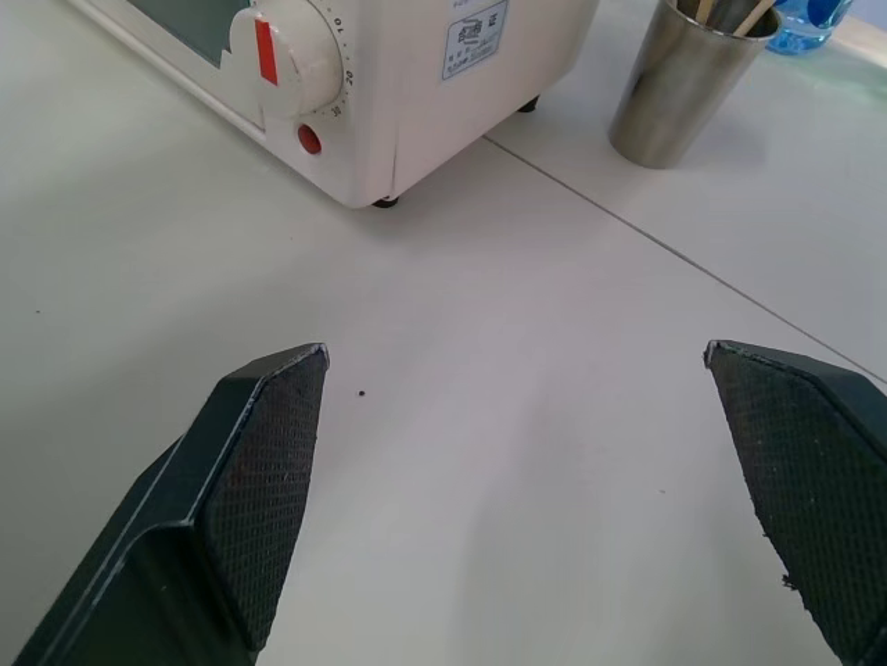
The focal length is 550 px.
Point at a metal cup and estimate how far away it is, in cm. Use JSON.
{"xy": [689, 77], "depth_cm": 28.3}
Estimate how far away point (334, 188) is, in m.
0.235
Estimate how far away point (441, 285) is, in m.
0.253
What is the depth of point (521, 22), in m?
0.241
